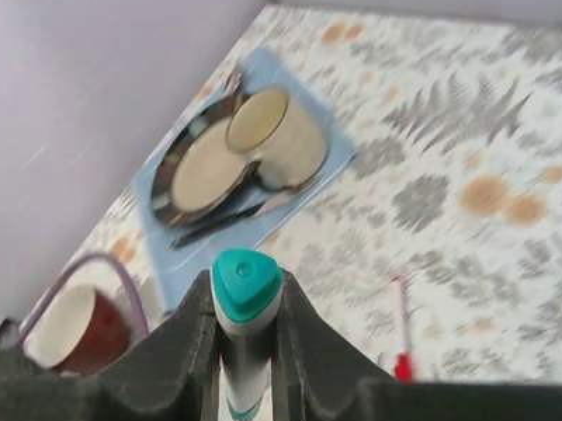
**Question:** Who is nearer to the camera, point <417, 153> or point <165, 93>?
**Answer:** point <417, 153>

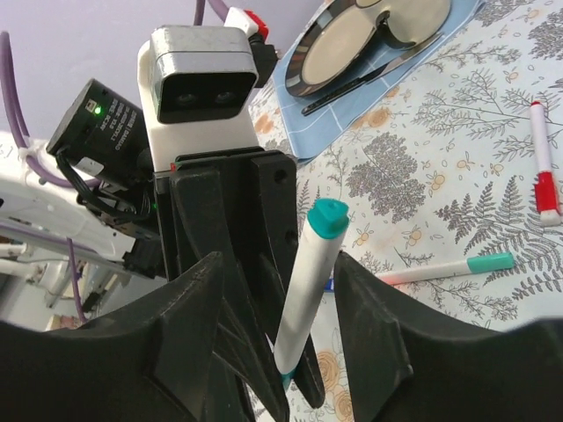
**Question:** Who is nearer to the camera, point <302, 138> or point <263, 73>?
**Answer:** point <263, 73>

